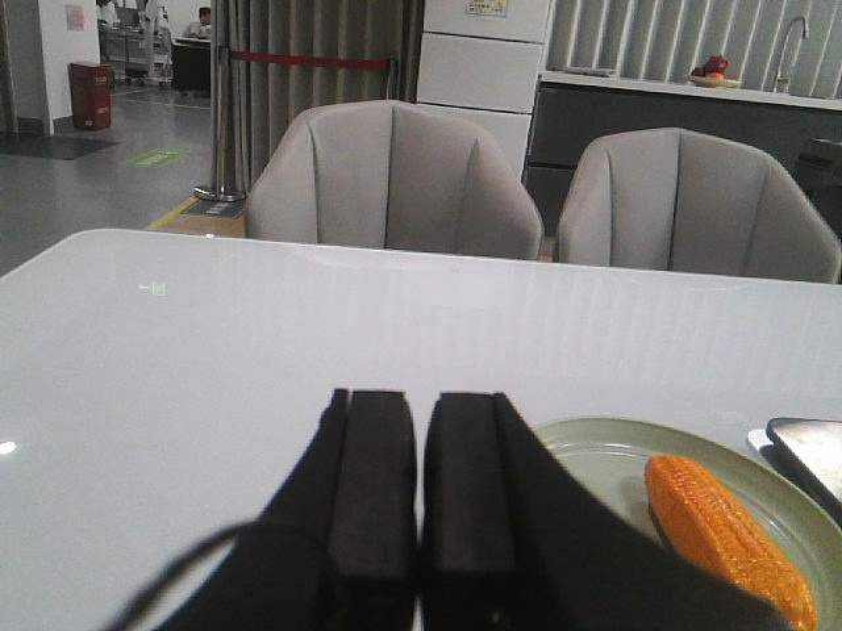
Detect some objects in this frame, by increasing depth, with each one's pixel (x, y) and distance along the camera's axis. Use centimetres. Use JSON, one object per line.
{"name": "green plate", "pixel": [608, 456], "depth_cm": 44.5}
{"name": "beige chair", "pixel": [399, 175], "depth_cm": 116.0}
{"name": "beige chair", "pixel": [674, 199], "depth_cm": 120.5}

